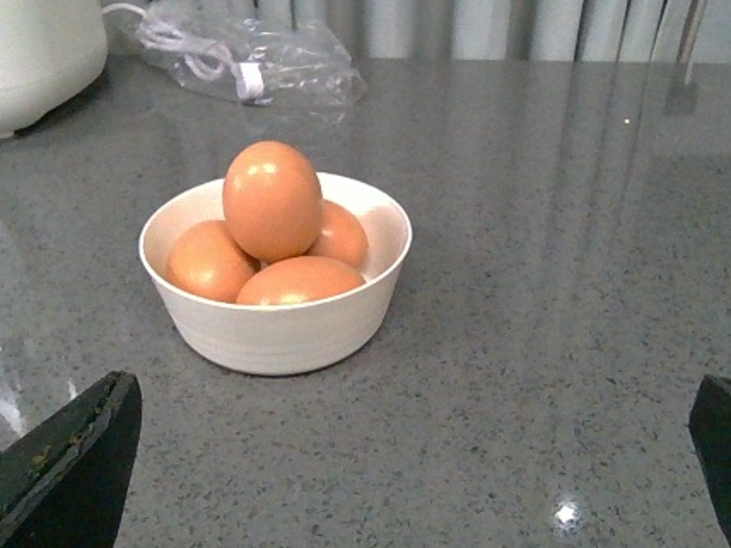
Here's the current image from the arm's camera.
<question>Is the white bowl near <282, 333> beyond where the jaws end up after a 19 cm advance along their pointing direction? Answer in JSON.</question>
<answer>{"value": false}</answer>
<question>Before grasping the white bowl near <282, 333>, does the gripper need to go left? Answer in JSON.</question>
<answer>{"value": true}</answer>
